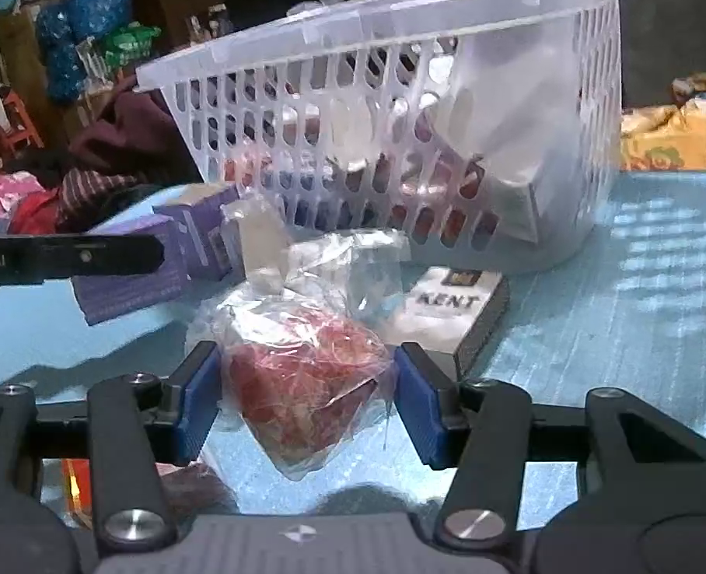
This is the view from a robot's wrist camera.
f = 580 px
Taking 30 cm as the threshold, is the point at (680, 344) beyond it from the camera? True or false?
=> False.
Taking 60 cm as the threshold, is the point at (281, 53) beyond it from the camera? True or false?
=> False.
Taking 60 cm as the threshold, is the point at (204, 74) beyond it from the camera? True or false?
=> False.
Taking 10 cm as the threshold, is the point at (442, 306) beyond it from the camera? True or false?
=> True.
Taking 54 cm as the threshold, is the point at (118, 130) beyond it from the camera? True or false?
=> True.
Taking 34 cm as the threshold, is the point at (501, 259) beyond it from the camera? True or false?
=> False.
